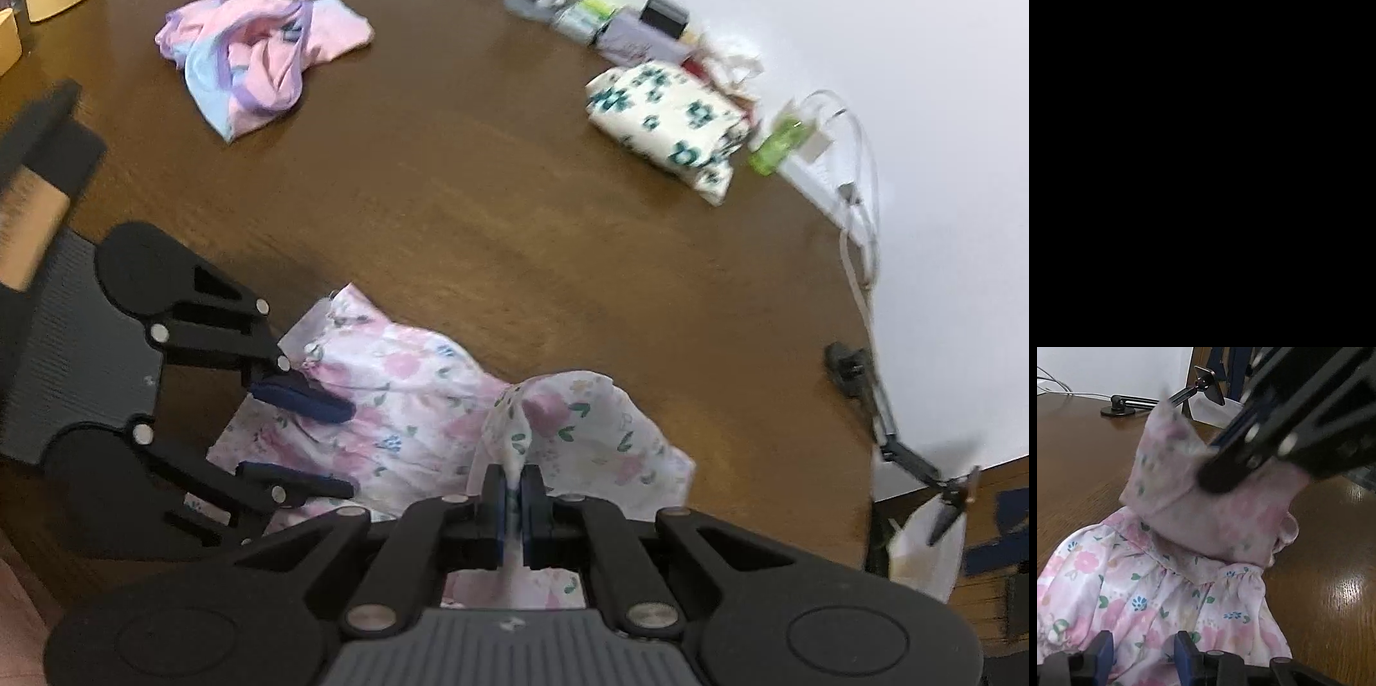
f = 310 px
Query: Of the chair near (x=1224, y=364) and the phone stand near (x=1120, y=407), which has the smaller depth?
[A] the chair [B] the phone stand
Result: B
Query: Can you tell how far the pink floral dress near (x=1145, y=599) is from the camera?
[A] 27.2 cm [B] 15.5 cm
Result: B
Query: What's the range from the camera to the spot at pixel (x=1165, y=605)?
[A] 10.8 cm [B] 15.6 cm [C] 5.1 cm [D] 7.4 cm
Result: B
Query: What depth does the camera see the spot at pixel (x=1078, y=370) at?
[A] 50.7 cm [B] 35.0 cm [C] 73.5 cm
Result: C
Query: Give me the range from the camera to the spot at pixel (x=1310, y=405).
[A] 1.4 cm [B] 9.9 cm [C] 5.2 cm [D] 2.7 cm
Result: B
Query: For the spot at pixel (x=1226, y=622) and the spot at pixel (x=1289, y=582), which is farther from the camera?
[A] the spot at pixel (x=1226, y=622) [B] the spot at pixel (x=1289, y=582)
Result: B
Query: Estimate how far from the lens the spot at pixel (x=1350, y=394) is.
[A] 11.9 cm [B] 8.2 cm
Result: B
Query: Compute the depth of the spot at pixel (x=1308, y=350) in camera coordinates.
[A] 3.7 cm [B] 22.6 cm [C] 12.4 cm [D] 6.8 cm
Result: C
